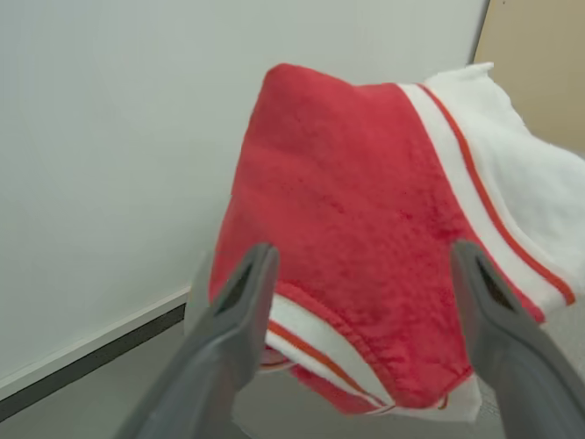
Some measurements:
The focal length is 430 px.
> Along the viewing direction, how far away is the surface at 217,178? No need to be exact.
Roughly 33 in
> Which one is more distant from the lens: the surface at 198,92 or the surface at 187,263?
The surface at 187,263
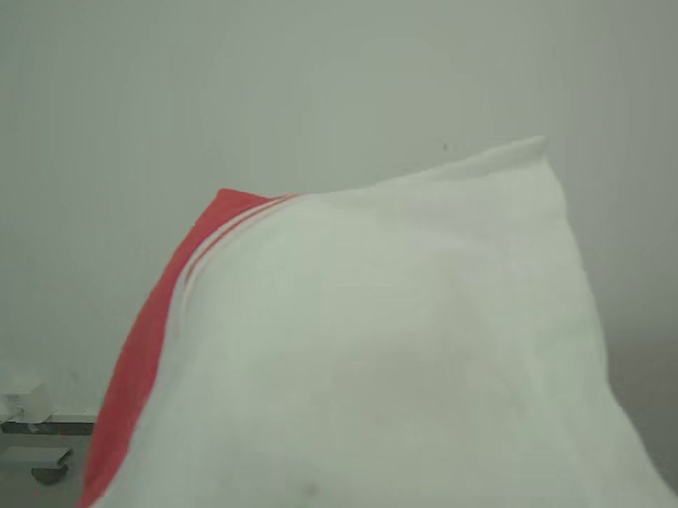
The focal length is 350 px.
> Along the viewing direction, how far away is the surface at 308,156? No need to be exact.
Roughly 24 in
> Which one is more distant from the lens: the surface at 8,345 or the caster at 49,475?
The surface at 8,345
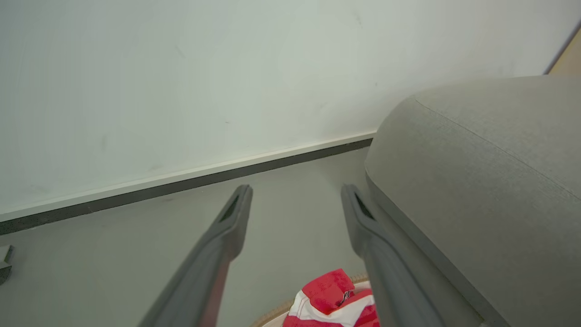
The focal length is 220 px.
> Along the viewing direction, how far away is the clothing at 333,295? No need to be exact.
Roughly 12 in
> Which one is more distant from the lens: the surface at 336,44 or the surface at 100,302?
The surface at 336,44
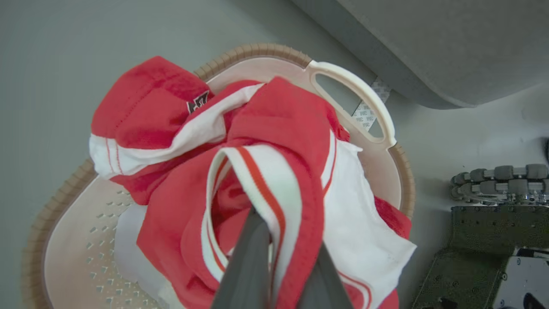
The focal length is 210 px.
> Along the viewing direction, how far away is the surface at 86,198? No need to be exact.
Roughly 6 in
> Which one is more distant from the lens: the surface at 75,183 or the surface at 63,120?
The surface at 63,120
